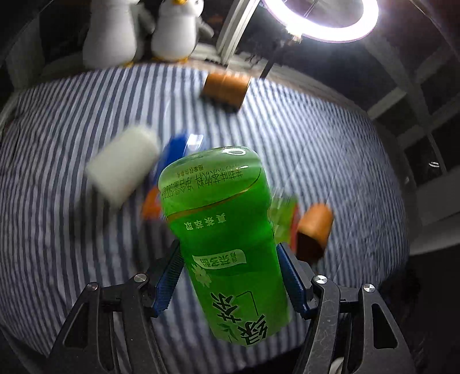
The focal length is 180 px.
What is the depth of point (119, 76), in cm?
27.1
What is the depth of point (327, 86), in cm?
58.5
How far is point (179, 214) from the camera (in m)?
0.090
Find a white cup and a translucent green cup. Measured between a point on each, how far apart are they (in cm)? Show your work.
White cup: pixel (123, 167), depth ≈ 17.3 cm
Translucent green cup: pixel (221, 224), depth ≈ 8.7 cm
Difference across the image ≈ 12.6 cm
Depth difference = 17.3 - 8.7 = 8.6 cm
Straight-line distance = √(difference across the image² + depth difference²) = √(12.6² + 8.6²) = 15.3 cm
